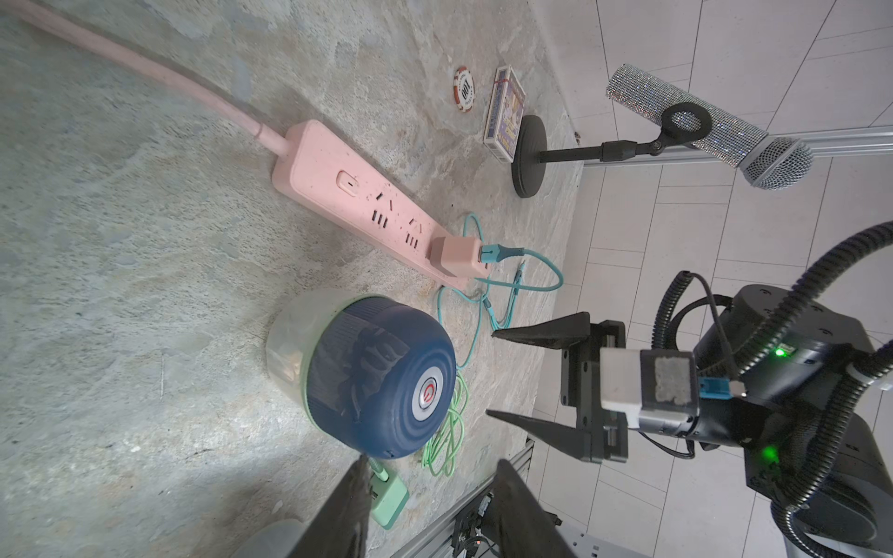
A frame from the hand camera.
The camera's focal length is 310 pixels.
To face the pink adapter at (321, 173) head-on, the hand should translate 0.069 m to the left and 0.063 m up.
Only counting the approach direction, the pink adapter at (321, 173) is forward of the fingertip plane by 0.141 m.
